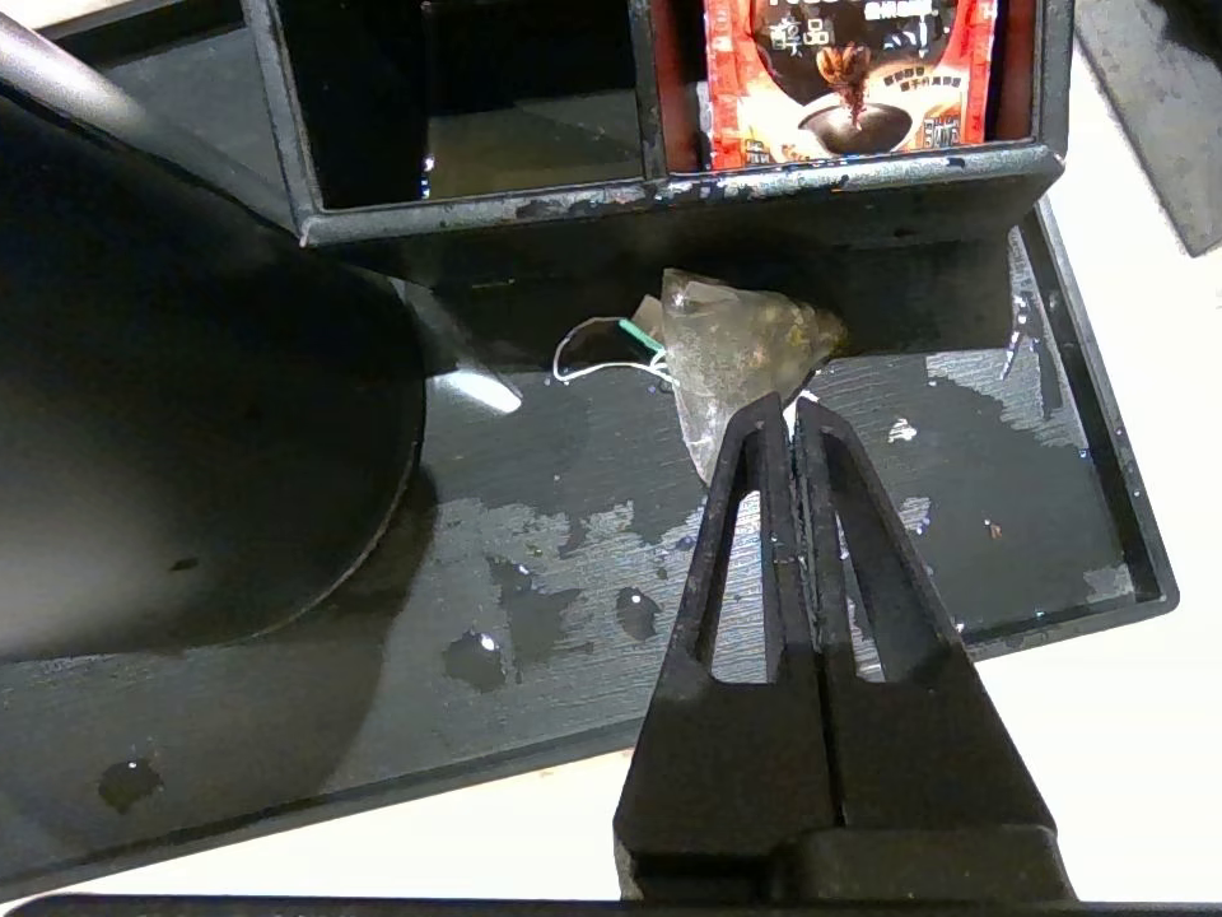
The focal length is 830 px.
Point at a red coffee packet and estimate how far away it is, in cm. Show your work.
Position in the image: (849, 78)
Endpoints: (709, 84), (987, 84)
Apparent size = 987 - 709 = 278 px
Actual size ≈ 6.4 cm
Depth = focal length * actual size / apparent size = 830 * 6.4 / 278 = 19.1 cm
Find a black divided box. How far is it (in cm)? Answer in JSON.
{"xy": [488, 119], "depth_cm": 23.0}
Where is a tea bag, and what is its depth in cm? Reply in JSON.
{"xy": [752, 339], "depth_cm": 20.3}
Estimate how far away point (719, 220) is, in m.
0.184
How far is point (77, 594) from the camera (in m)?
0.153
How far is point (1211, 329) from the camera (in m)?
0.222
